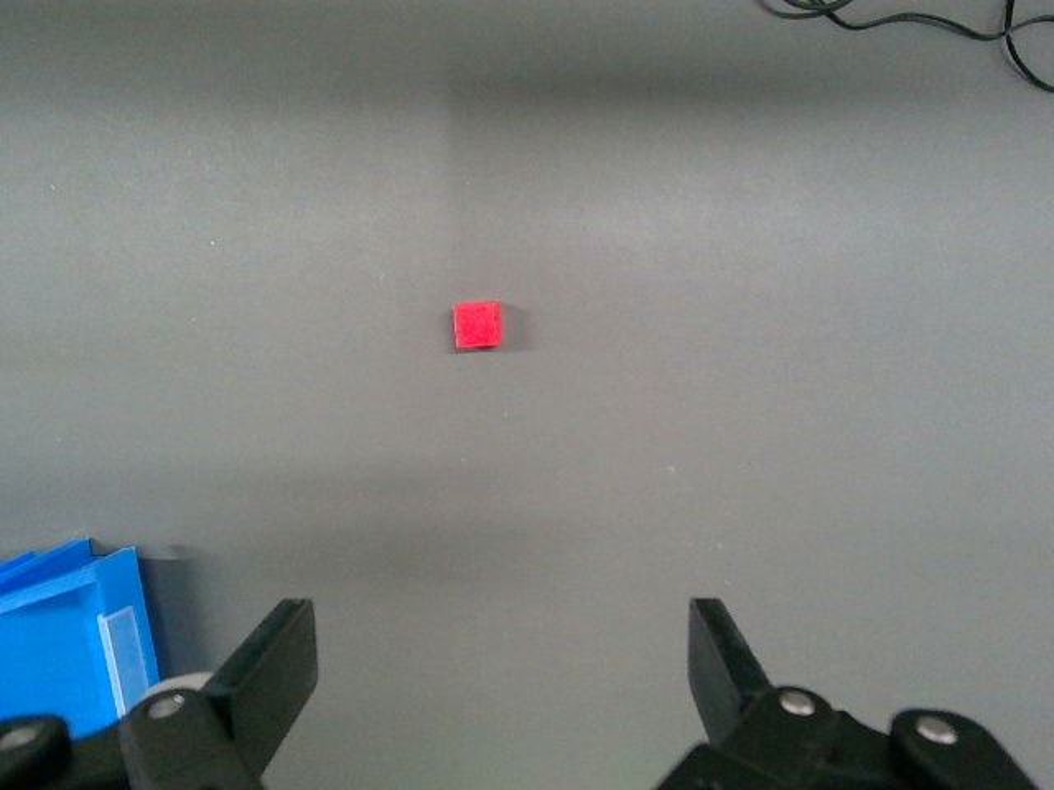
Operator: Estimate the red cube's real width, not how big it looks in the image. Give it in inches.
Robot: Approximately 1.6 in
